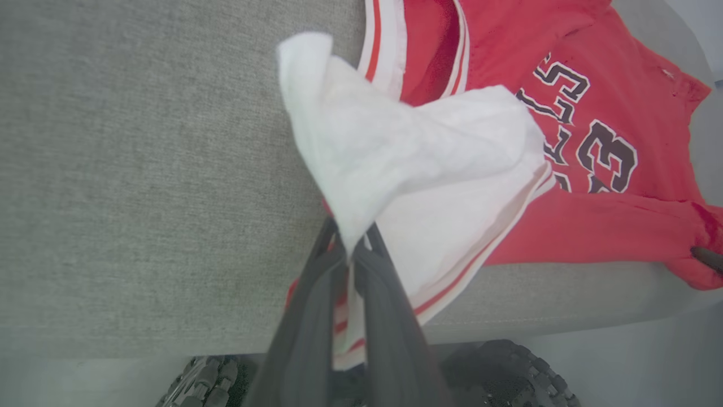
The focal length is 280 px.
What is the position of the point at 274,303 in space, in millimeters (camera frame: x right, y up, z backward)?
(-43, -57, -141)

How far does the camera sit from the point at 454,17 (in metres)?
0.17

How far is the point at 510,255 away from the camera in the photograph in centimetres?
18.6

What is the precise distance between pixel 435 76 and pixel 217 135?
0.409 feet

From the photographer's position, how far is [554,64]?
0.701 feet

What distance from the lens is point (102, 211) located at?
11.4 centimetres

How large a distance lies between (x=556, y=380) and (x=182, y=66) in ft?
2.17

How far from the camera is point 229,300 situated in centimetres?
13.3

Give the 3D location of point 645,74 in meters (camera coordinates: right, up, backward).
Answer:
(0.294, 0.120, -0.267)

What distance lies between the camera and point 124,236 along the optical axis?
118 mm

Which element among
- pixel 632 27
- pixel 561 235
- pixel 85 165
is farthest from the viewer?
pixel 632 27

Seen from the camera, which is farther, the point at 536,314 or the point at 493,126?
the point at 536,314

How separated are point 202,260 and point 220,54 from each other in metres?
0.10

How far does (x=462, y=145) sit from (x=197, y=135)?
4.88 inches

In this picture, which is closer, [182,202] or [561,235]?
[182,202]

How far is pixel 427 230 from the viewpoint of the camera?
0.14 m

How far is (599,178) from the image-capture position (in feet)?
0.74

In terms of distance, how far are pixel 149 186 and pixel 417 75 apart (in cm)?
14.6

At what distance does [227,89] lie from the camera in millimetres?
132

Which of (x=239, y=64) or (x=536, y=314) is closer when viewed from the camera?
(x=239, y=64)

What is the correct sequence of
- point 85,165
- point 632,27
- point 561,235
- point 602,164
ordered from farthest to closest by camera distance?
point 632,27 → point 602,164 → point 561,235 → point 85,165

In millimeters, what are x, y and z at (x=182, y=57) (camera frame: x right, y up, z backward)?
(-81, 62, -125)

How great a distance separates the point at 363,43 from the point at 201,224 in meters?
0.13
